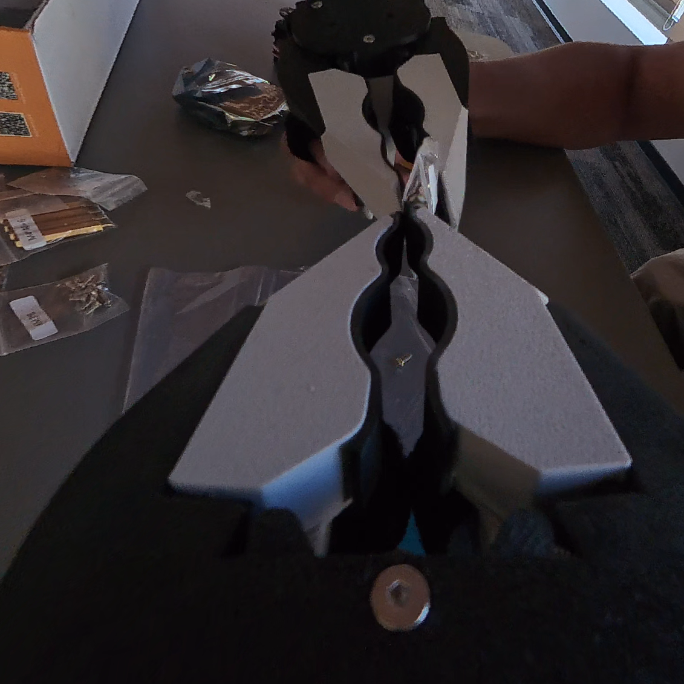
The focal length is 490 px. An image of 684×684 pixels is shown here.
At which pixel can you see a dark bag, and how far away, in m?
(227, 96), 0.362 m

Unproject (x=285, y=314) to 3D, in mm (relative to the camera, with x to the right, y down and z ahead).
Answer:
(-10, -6, 96)

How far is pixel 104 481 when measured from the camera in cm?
7.4

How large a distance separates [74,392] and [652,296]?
52.4 centimetres

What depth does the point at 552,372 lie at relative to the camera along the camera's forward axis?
0.079 metres

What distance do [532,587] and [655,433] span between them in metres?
0.032

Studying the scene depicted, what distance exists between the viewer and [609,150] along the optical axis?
6.254ft

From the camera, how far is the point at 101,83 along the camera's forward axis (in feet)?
1.208

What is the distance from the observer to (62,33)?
291mm

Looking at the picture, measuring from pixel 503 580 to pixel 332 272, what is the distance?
6.8 centimetres

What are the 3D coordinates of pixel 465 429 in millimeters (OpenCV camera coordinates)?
(19, 12, 73)

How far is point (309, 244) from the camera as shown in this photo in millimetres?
317

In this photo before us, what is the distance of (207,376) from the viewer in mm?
86

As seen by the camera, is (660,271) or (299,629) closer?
(299,629)

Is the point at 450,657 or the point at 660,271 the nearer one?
the point at 450,657

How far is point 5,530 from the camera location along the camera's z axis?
0.217 meters

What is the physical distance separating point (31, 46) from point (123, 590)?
29.7 centimetres
